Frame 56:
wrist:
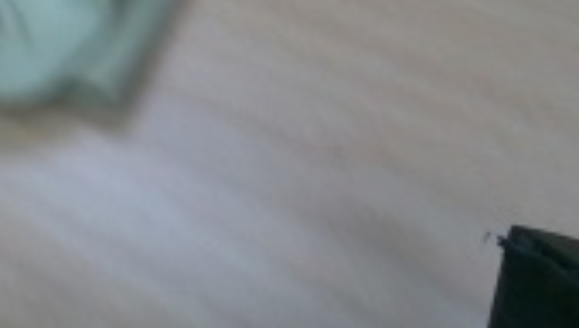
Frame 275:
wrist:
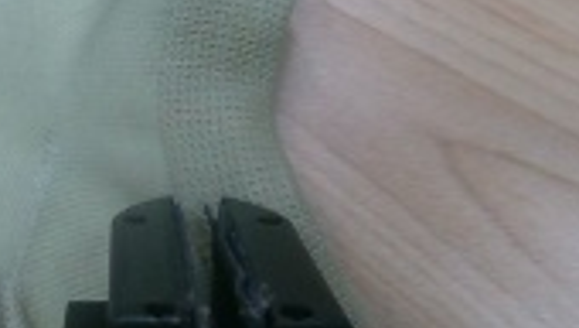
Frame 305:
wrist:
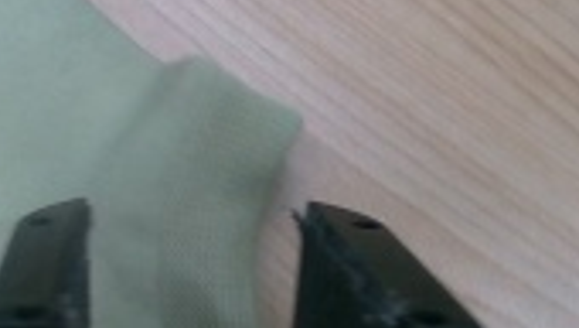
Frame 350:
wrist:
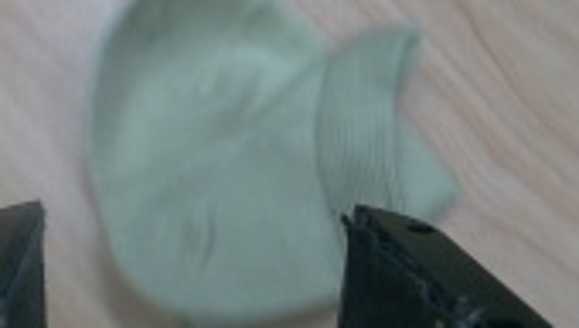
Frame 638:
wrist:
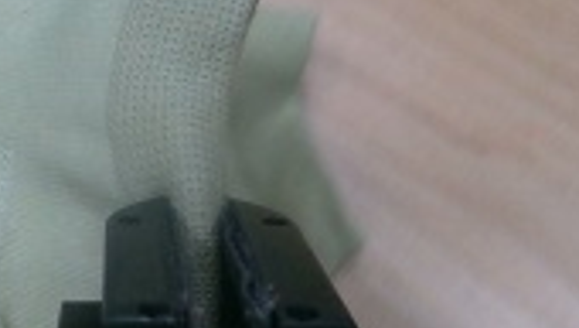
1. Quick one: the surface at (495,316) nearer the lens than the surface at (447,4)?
Yes.
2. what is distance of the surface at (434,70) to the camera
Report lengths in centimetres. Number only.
20.9
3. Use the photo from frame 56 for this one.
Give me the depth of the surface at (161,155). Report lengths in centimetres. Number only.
16.0
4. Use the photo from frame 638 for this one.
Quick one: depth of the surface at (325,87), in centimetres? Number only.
20.3
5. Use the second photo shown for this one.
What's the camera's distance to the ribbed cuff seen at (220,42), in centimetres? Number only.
10.1
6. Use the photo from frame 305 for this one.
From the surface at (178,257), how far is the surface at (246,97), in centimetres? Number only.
3.7
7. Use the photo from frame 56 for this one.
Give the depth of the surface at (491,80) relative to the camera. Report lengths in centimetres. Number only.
17.7
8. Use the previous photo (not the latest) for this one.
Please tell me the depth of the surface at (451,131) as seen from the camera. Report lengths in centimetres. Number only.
21.8
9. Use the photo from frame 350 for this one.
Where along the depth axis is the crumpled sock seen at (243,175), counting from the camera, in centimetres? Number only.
19.6
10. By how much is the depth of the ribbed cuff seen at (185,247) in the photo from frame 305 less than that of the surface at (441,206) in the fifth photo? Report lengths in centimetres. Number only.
5.6
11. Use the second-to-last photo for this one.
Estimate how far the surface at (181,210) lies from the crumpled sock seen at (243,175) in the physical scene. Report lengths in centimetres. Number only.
2.0
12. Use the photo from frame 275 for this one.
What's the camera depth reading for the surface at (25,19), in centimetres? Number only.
12.3
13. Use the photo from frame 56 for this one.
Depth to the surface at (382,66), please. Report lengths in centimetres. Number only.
17.6
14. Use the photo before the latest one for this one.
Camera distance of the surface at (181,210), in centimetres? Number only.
18.5
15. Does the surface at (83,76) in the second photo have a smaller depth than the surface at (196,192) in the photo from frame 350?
Yes.
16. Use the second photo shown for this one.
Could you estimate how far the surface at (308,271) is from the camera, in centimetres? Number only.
8.4
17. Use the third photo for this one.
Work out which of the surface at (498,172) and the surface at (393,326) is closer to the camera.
surface at (393,326)
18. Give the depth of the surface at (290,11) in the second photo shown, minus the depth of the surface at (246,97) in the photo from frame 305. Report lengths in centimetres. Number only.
-2.7
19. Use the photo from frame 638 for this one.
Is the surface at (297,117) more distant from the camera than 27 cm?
No.
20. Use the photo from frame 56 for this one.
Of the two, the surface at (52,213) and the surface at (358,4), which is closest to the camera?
surface at (52,213)
